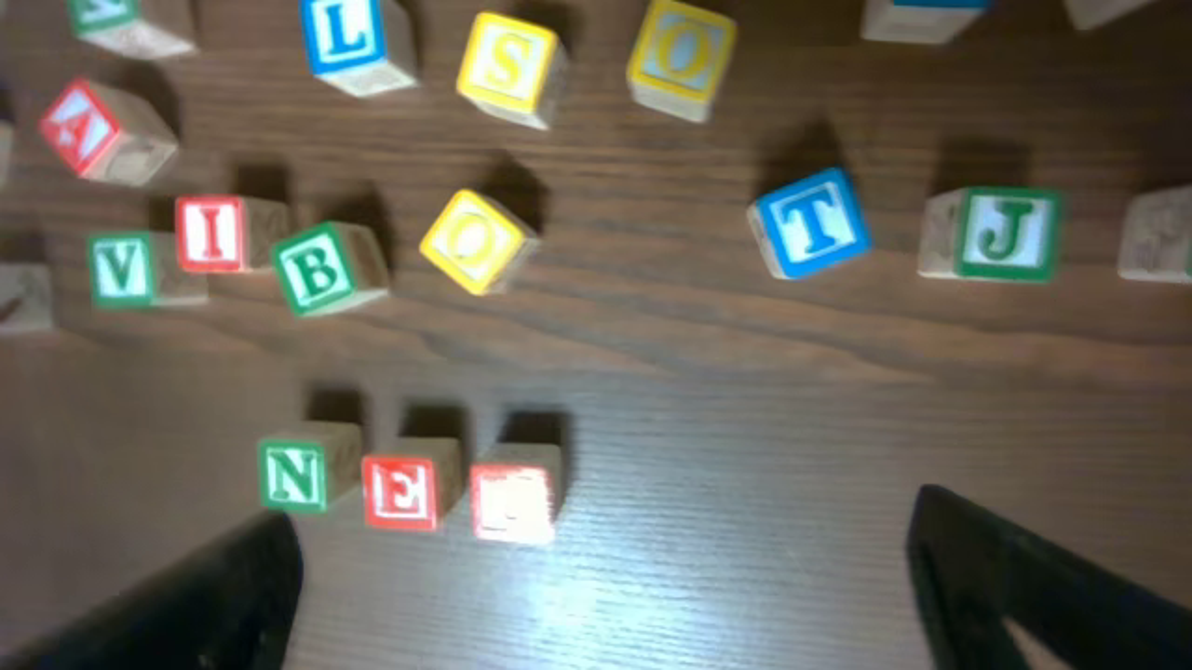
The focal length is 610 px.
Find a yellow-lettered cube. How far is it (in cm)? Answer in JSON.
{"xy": [477, 242], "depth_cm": 22.5}
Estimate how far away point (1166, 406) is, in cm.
22.2
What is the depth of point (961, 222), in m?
0.20
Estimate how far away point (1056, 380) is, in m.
0.23
